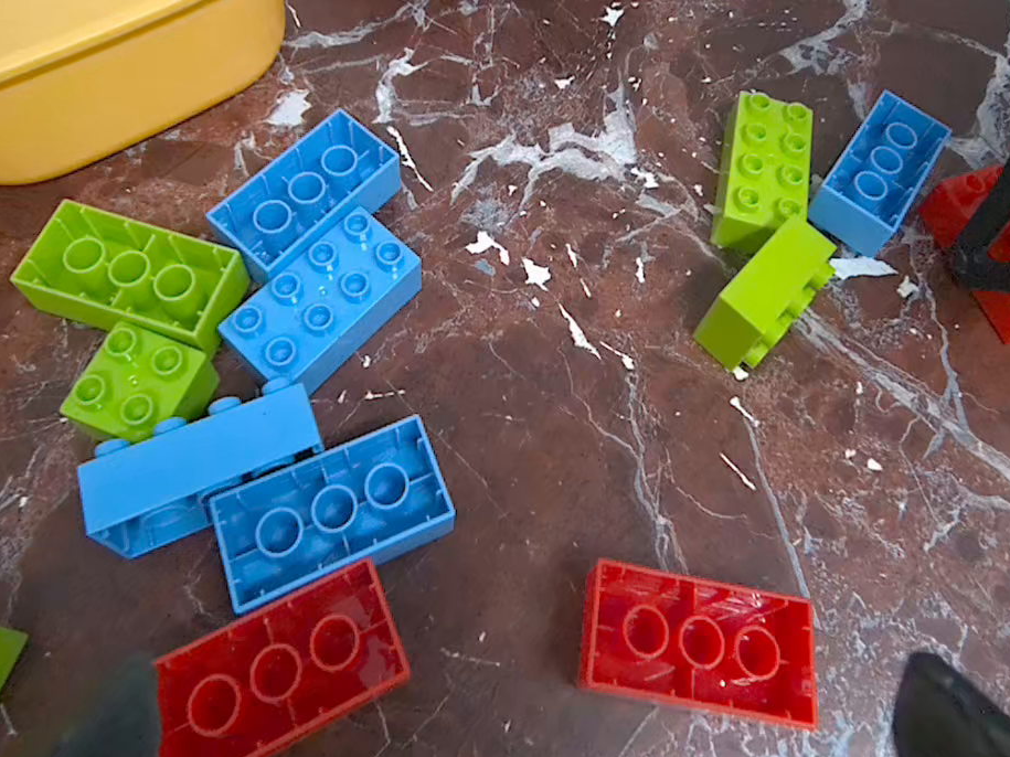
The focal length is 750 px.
In the real world, the longest dimension of the red lego at 693,643 is about 65 millimetres.
The red lego at 693,643 sits 217 millimetres from the camera.
Relative to the camera, the blue brick at 340,169 sits at a depth of 283 millimetres.
